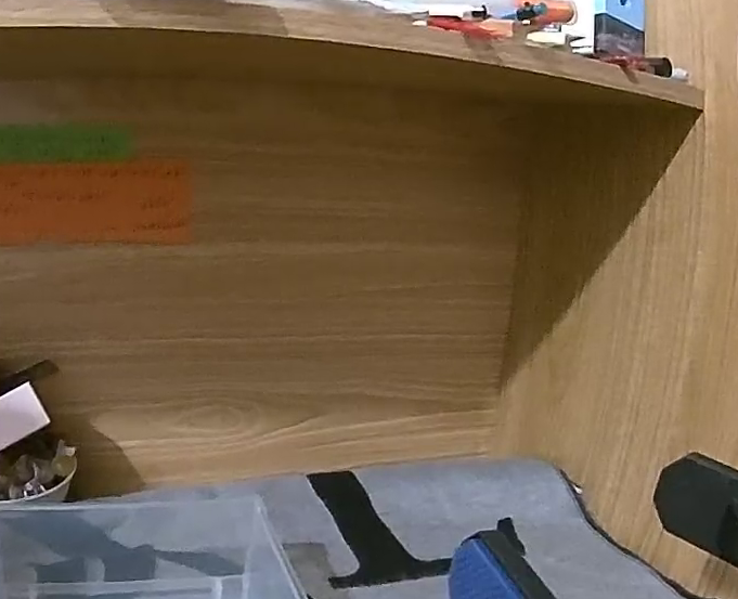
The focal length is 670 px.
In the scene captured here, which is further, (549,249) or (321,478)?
(549,249)

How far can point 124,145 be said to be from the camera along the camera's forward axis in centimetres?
46.7

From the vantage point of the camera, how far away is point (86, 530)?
0.332 m

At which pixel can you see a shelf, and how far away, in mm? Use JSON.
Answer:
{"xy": [69, 23], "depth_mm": 248}

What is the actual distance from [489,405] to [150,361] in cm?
34.3

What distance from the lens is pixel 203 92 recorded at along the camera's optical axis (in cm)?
48.4

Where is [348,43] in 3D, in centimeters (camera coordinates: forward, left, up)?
(30.7, 0.5, 12.3)

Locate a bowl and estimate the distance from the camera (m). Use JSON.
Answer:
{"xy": [10, 483], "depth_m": 0.385}

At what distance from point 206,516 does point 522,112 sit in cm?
46.0

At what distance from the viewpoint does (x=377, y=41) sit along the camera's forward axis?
311 mm

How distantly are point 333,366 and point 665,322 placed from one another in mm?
287

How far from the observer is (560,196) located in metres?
0.578

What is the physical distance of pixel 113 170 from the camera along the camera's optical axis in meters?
0.467

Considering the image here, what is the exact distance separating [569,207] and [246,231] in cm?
28.2

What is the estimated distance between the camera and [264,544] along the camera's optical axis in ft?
1.141

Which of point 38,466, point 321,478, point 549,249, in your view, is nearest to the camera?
point 38,466

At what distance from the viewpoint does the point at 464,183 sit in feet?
1.971

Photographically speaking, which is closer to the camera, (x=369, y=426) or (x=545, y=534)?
(x=545, y=534)

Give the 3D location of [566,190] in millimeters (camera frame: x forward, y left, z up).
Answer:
(571, -179, 96)
